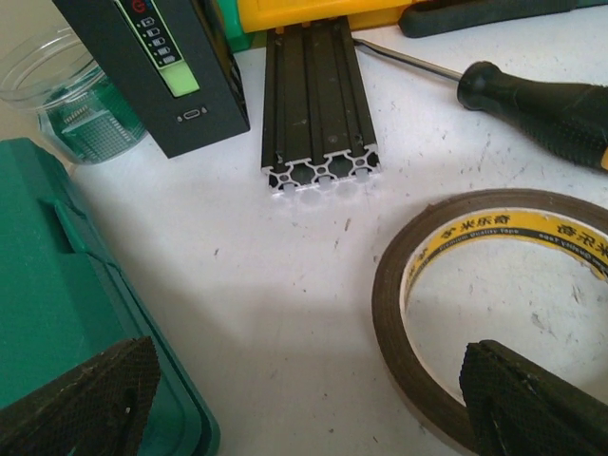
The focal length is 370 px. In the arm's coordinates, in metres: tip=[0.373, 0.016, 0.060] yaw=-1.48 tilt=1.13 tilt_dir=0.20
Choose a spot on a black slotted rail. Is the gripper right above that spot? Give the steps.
Black slotted rail: at (318, 104)
Where the gripper would land: (347, 410)
Gap right in the picture ≈ -0.003 m
Gap up in the picture ≈ 0.158 m
Picture right, in the arm's axes = (cos(yaw), sin(yaw)) = (cos(-1.48), sin(-1.48)) = (0.091, -0.996)
Picture up, in the arm's axes = (-sin(yaw), cos(yaw)) = (0.996, 0.091)
Move = gap right × picture right + gap up × picture up = -0.003 × (0.091, -0.996) + 0.158 × (0.996, 0.091) = (0.157, 0.017) m
New position = tip + move = (0.373, 0.016) + (0.157, 0.017) = (0.530, 0.033) m
Length of the move = √(0.157² + 0.017²) = 0.158 m
Lined up (within 0.02 m)? 0.158 ≥ 0.02, so no
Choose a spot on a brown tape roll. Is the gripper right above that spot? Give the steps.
Brown tape roll: at (503, 217)
Where the gripper would land: (347, 410)
Gap right in the picture ≈ 0.070 m
Gap up in the picture ≈ 0.063 m
Picture right, in the arm's axes = (cos(yaw), sin(yaw)) = (cos(-1.48), sin(-1.48)) = (0.091, -0.996)
Picture up, in the arm's axes = (-sin(yaw), cos(yaw)) = (0.996, 0.091)
Move = gap right × picture right + gap up × picture up = 0.070 × (0.091, -0.996) + 0.063 × (0.996, 0.091) = (0.069, -0.064) m
New position = tip + move = (0.373, 0.016) + (0.069, -0.064) = (0.442, -0.048) m
Length of the move = √(0.069² + (-0.064)²) = 0.094 m
Lined up (within 0.02 m)? 0.094 ≥ 0.02, so no
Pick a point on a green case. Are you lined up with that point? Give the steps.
Green case: at (58, 313)
Where the gripper would land: (347, 410)
Gap right in the picture ≈ -0.099 m
Gap up in the picture ≈ 0.027 m
Picture right, in the arm's axes = (cos(yaw), sin(yaw)) = (cos(-1.48), sin(-1.48)) = (0.091, -0.996)
Picture up, in the arm's axes = (-sin(yaw), cos(yaw)) = (0.996, 0.091)
Move = gap right × picture right + gap up × picture up = -0.099 × (0.091, -0.996) + 0.027 × (0.996, 0.091) = (0.018, 0.101) m
New position = tip + move = (0.373, 0.016) + (0.018, 0.101) = (0.391, 0.117) m
Length of the move = √(0.018² + 0.101²) = 0.103 m
Lined up (within 0.02 m)? 0.103 ≥ 0.02, so no
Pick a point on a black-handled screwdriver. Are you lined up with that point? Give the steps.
Black-handled screwdriver: at (542, 104)
Where the gripper would land: (347, 410)
Gap right in the picture ≈ 0.102 m
Gap up in the picture ≈ 0.115 m
Picture right, in the arm's axes = (cos(yaw), sin(yaw)) = (cos(-1.48), sin(-1.48)) = (0.091, -0.996)
Picture up, in the arm's axes = (-sin(yaw), cos(yaw)) = (0.996, 0.091)
Move = gap right × picture right + gap up × picture up = 0.102 × (0.091, -0.996) + 0.115 × (0.996, 0.091) = (0.124, -0.091) m
New position = tip + move = (0.373, 0.016) + (0.124, -0.091) = (0.497, -0.075) m
Length of the move = √(0.124² + (-0.091)²) = 0.154 m
Lined up (within 0.02 m)? 0.154 ≥ 0.02, so no
